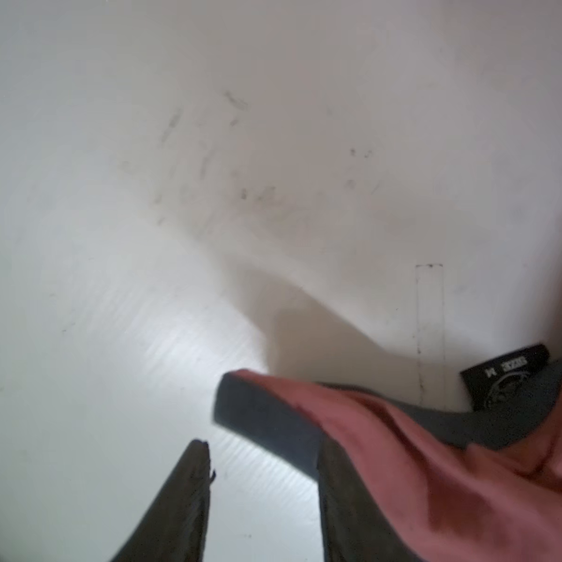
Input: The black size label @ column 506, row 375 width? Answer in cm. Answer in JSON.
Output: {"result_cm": 1.7}
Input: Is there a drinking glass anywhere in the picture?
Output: No, there is no drinking glass in view.
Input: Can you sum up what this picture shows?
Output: A reddish piece of fabric with a dark grey band and a black label lies on a scuffed, pale surface, with two dark gripper fingers at the bottom edge.
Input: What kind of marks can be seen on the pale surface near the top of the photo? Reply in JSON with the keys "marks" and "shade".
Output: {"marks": "scuffs and specks", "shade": "dark"}
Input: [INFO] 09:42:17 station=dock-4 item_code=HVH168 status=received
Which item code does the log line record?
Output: HVH168
